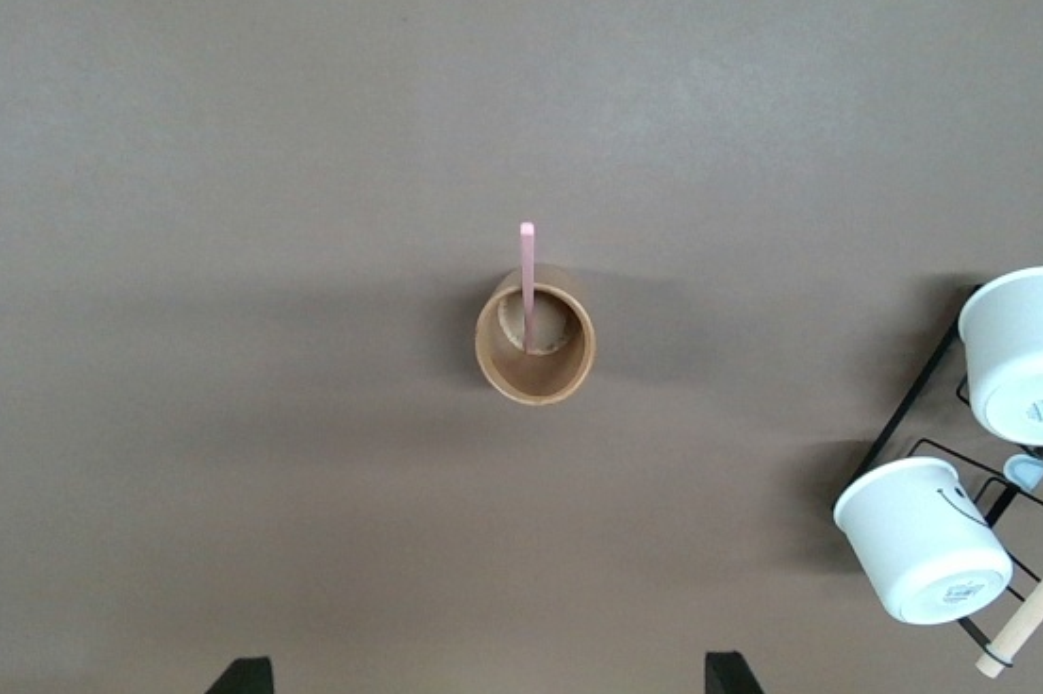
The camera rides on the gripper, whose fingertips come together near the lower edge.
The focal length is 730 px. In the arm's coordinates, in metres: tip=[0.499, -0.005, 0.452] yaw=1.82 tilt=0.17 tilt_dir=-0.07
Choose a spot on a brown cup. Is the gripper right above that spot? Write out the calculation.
Brown cup: pixel (544, 376)
Where the gripper would land: (551, 323)
Gap right in the picture ≈ -0.004 m
Gap up in the picture ≈ -0.030 m
Picture right, in the arm's axes = (cos(yaw), sin(yaw)) = (cos(1.82), sin(1.82)) = (-0.247, 0.969)
Picture up, in the arm's axes = (-sin(yaw), cos(yaw)) = (-0.969, -0.247)
Move = gap right × picture right + gap up × picture up = -0.004 × (-0.247, 0.969) + (-0.030) × (-0.969, -0.247) = (0.030, 0.004) m
Target = tip + move = (0.499, -0.005) + (0.030, 0.004) = (0.529, -0.001) m
Distance to move = √(0.030² + 0.004²) = 0.030 m
Lined up (within 0.02 m)? 0.030 ≥ 0.02, so no
